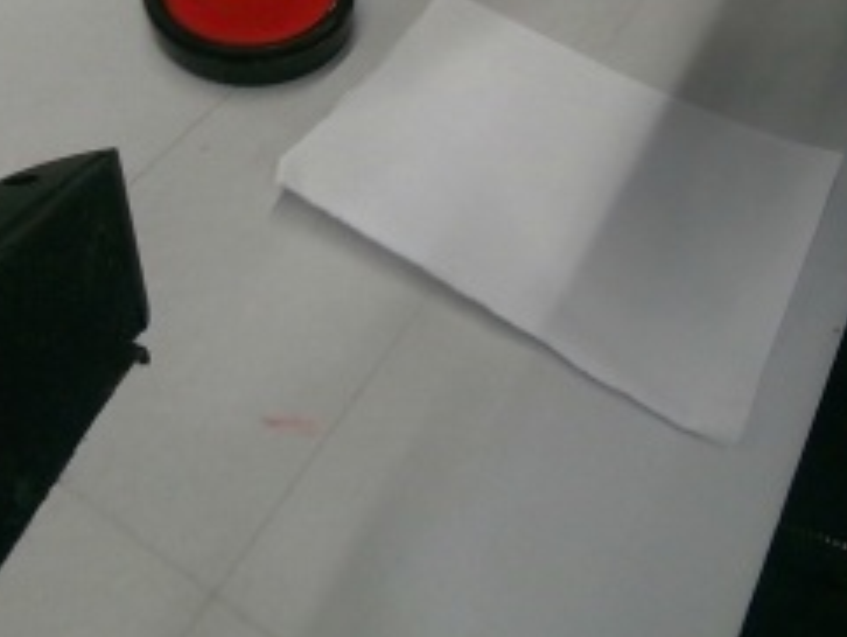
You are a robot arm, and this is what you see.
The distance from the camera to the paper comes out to 24 centimetres.
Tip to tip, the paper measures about 15 centimetres.
